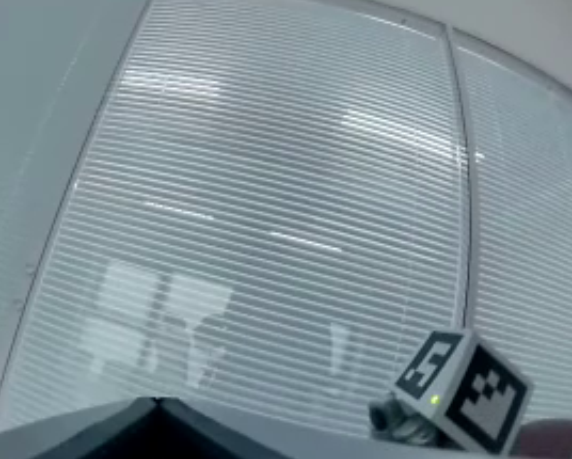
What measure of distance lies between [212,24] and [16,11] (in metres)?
0.84

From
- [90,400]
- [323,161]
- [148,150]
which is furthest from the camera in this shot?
[323,161]

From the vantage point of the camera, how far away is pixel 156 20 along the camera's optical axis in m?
0.95

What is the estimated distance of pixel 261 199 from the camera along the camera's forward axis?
83.0 cm

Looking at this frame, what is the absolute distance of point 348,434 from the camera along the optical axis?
72.1cm

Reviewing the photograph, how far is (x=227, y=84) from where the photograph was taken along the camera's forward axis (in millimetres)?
916

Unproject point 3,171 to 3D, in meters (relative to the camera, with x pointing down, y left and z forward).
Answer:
(-0.187, 0.795, 0.683)

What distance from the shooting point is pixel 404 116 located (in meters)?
1.02

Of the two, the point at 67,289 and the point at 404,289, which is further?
the point at 404,289

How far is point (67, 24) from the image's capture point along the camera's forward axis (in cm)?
87.9

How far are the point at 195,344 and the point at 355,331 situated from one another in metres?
0.38

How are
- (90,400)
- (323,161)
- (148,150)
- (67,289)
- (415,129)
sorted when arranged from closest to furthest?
(90,400) → (67,289) → (148,150) → (323,161) → (415,129)

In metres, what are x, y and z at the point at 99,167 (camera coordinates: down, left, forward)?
(-0.176, 0.484, 0.755)

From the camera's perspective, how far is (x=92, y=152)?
0.76 meters

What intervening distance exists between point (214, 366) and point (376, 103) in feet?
2.85

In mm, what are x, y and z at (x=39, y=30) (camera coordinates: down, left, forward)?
(-782, 831, 850)

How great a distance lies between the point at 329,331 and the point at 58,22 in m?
1.36

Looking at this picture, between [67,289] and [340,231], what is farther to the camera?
[340,231]

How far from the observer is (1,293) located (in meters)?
0.59

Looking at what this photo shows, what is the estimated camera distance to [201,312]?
0.72 metres

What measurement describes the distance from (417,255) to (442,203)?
17.9 cm

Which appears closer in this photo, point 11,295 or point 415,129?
point 11,295

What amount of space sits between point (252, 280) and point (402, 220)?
0.43 m
